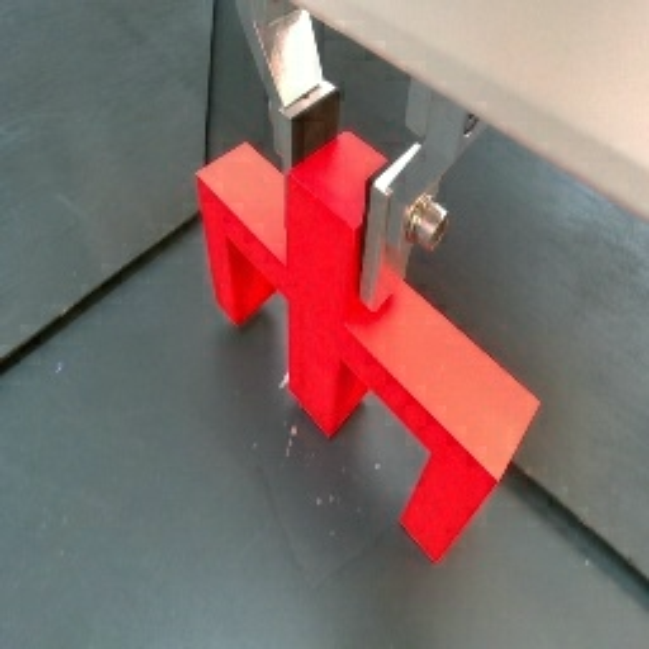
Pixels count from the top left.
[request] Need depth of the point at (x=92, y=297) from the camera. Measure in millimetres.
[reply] 253 mm.
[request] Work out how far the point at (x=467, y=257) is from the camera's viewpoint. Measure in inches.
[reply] 7.9 in.
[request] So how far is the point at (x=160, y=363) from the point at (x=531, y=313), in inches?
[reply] 7.7 in.
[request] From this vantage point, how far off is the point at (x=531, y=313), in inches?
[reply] 7.3 in.
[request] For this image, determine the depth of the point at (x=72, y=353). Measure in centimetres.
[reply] 23.0 cm.
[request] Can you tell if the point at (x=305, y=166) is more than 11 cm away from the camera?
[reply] Yes.
